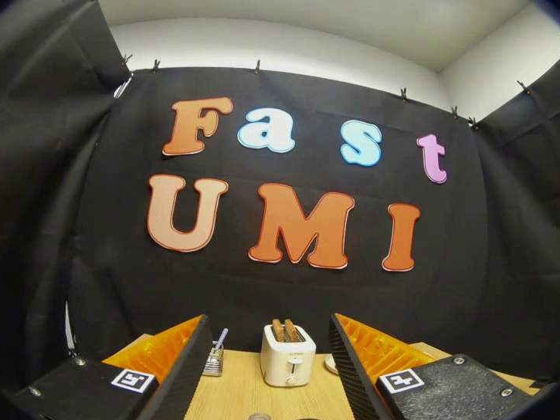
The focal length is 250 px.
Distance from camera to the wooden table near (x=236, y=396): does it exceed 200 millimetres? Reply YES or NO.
YES.

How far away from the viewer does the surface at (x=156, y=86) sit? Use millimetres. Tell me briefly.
Somewhere near 922 millimetres.

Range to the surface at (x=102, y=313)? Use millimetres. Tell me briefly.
About 698 millimetres.

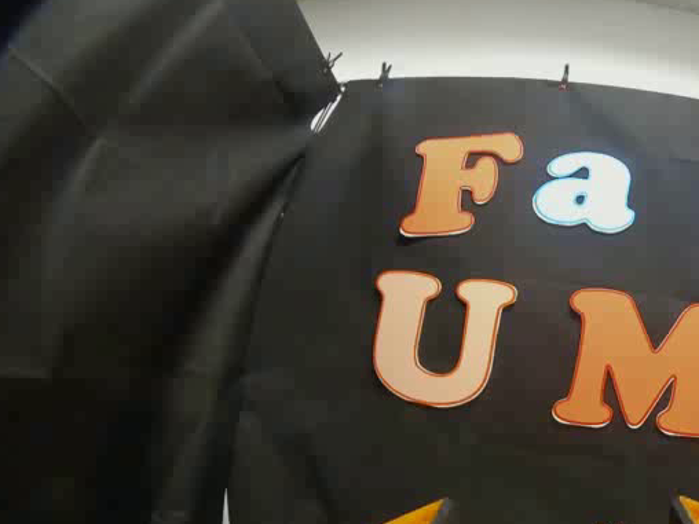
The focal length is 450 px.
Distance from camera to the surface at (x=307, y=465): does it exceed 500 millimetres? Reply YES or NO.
YES.

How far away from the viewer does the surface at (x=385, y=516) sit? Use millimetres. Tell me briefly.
Somewhere near 784 millimetres.

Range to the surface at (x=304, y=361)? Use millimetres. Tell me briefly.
About 975 millimetres.

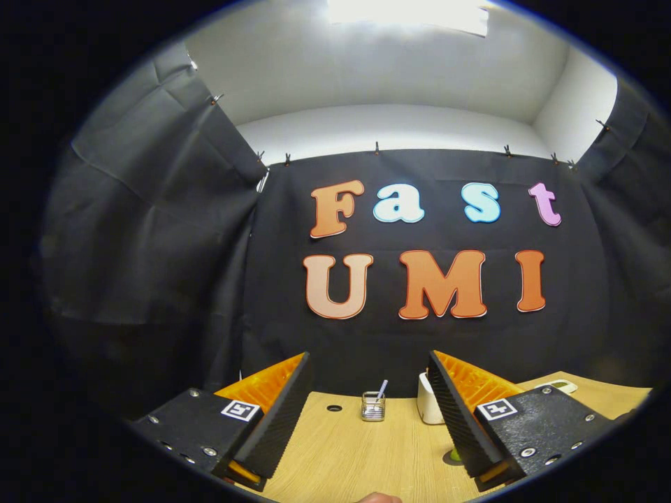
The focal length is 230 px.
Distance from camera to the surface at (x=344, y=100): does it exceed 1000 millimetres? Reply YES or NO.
YES.

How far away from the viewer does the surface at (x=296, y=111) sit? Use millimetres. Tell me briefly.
Somewhere near 1949 millimetres.

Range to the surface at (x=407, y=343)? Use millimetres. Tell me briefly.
About 735 millimetres.

